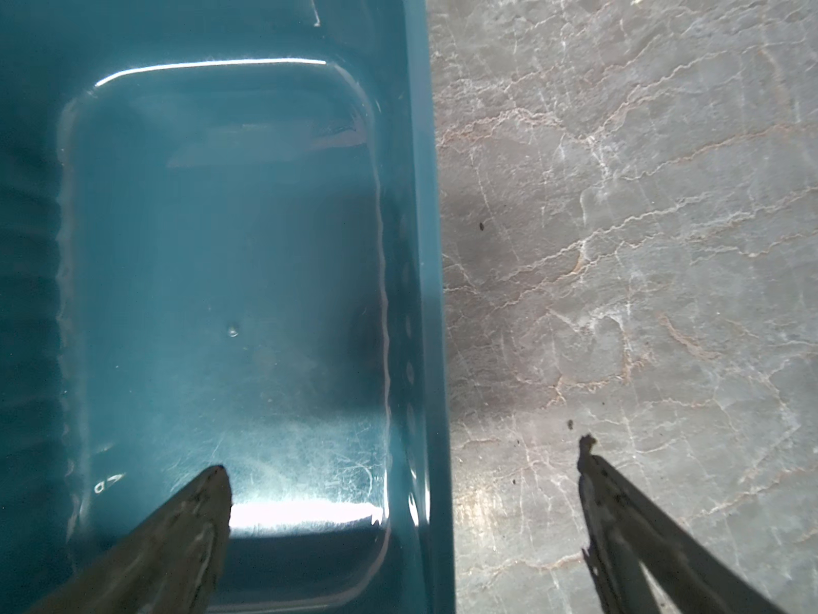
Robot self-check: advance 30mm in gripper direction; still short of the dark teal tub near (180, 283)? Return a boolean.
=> true
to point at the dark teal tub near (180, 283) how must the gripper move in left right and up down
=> Pointing the fingers straight at the dark teal tub near (180, 283) calls for a shift of 98mm left and 27mm up.
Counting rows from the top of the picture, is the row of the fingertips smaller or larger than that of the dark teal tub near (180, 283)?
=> The row number is larger for the fingertips.
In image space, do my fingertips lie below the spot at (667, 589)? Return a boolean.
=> False.
